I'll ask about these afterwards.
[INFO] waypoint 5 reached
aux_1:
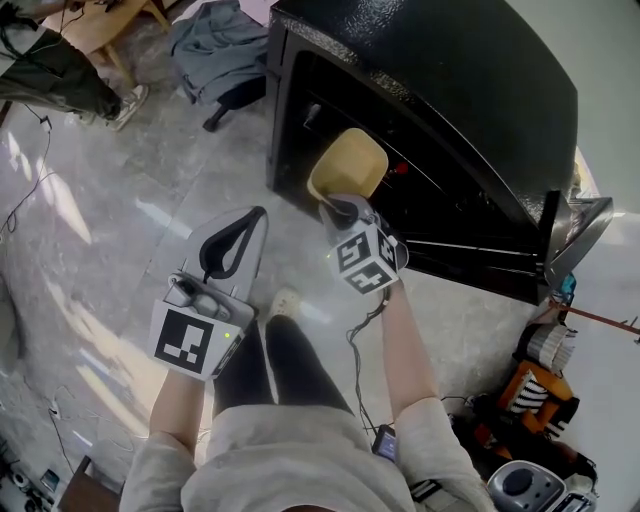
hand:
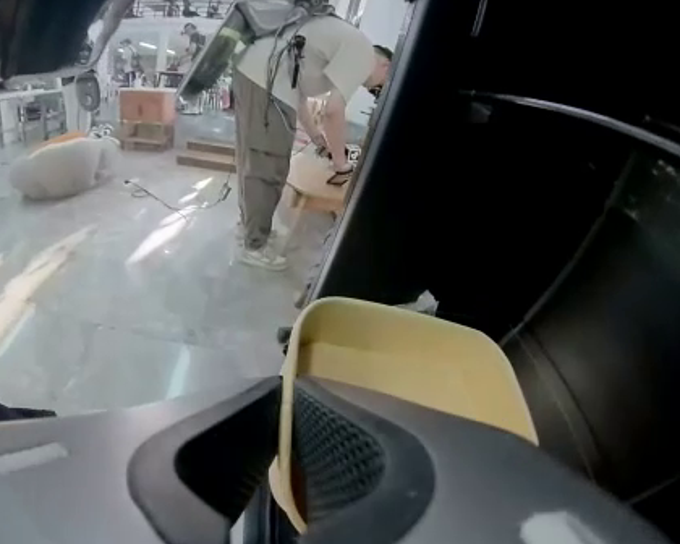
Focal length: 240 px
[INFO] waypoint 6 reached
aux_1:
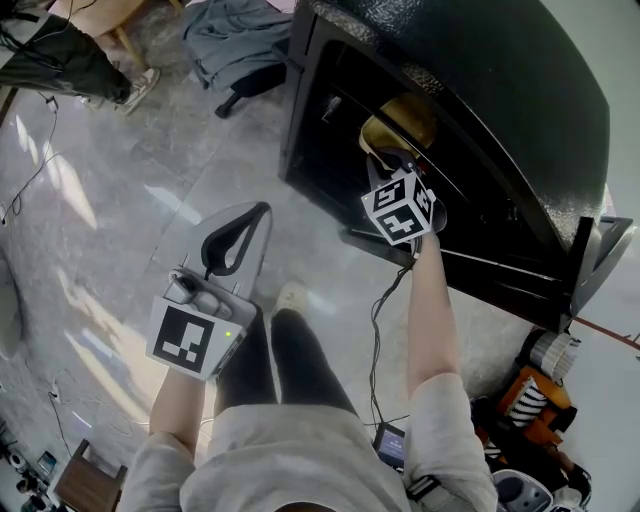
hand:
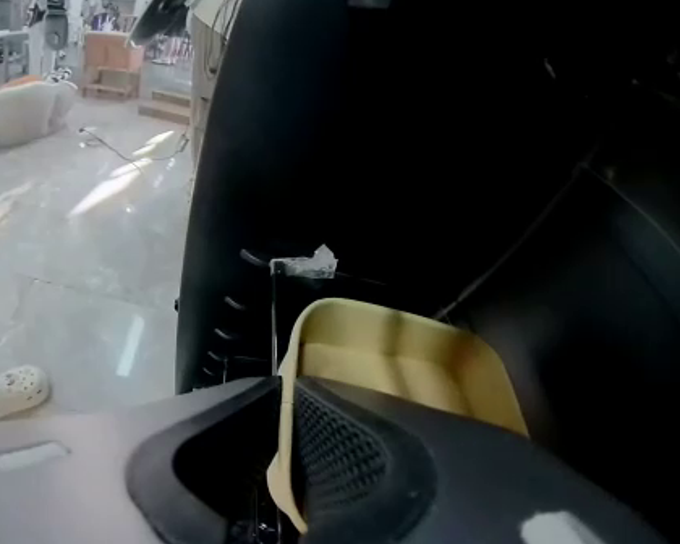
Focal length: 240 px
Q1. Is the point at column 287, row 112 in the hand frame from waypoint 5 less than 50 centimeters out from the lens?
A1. no

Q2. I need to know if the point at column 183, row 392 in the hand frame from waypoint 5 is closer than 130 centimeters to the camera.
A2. yes

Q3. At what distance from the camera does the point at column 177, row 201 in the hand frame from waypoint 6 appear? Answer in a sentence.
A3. The distance between the lens and the point at column 177, row 201 in the hand frame from waypoint 6 is 104.0 centimeters.

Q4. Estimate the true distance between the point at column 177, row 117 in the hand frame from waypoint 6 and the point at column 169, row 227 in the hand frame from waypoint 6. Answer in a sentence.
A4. The 3D distance between the point at column 177, row 117 in the hand frame from waypoint 6 and the point at column 169, row 227 in the hand frame from waypoint 6 comes to 160.1 centimeters.

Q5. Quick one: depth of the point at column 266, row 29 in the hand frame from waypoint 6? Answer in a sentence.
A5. As far as I can tell, the point at column 266, row 29 in the hand frame from waypoint 6 is 9.7 centimeters from the camera.

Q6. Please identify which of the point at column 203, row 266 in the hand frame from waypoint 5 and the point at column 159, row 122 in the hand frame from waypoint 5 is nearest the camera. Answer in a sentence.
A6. In the depth comparison of the point at column 203, row 266 in the hand frame from waypoint 5 and the point at column 159, row 122 in the hand frame from waypoint 5, the closer one is the point at column 203, row 266 in the hand frame from waypoint 5.

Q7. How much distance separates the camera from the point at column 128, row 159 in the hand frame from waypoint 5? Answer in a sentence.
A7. The estimated depth of the point at column 128, row 159 in the hand frame from waypoint 5 from the camera is 174.3 centimeters.

